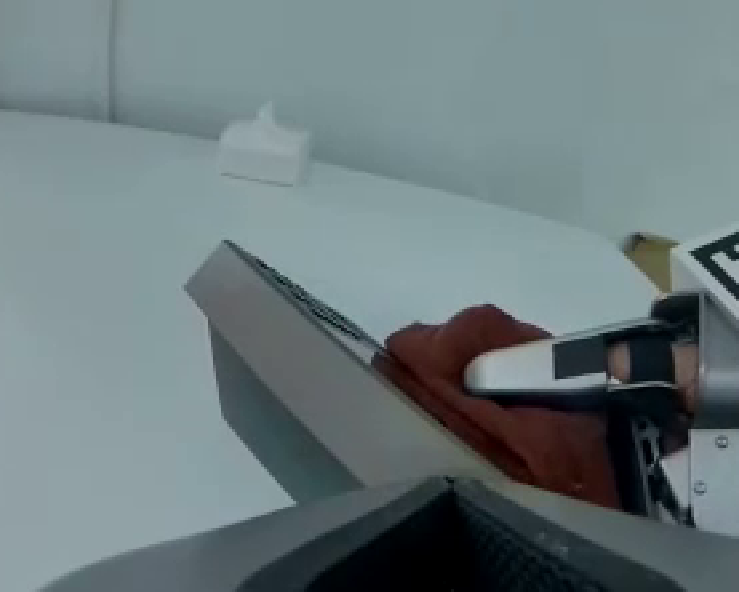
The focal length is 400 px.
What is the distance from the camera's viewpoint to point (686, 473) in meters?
0.126

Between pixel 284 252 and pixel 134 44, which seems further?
pixel 134 44

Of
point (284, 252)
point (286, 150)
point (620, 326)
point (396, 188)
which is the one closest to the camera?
point (620, 326)

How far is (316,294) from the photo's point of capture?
1.140 ft

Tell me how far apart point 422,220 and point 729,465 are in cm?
42.2

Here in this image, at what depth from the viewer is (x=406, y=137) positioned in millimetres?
593

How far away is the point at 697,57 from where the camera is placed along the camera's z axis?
471mm

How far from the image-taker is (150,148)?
514 millimetres

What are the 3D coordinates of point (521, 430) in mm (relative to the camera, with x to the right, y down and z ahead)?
(72, 66, 179)

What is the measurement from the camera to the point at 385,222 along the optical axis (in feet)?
1.545

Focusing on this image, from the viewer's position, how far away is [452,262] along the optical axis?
43.3 cm

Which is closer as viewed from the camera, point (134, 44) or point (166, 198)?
point (166, 198)

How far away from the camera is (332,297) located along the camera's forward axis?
1.143 feet

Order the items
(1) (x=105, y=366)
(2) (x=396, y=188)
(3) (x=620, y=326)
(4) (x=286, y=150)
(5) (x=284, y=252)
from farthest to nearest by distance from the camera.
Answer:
(2) (x=396, y=188)
(4) (x=286, y=150)
(5) (x=284, y=252)
(1) (x=105, y=366)
(3) (x=620, y=326)

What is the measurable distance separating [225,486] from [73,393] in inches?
4.85

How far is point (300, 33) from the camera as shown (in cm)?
51.6

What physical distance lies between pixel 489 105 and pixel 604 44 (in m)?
0.209

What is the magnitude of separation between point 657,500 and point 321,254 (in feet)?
1.099

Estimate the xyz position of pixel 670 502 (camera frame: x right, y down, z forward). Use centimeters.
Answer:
(12.7, 9.2, 13.3)

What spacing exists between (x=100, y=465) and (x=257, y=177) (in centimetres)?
35.5

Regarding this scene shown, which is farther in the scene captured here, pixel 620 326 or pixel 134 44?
pixel 134 44

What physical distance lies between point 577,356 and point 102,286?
1.136ft

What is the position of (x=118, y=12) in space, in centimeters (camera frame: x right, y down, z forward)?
(-39.0, -41.7, 49.5)
